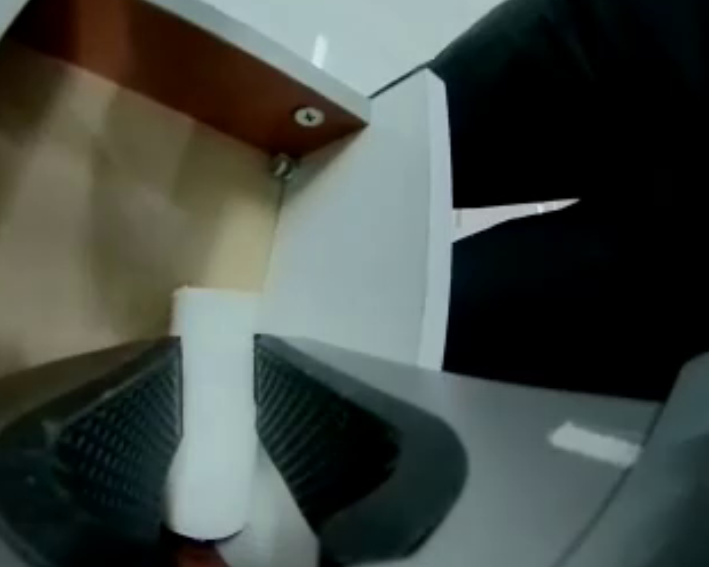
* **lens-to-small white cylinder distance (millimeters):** 113
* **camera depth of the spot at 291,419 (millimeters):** 100
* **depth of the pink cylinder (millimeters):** Not in this picture.
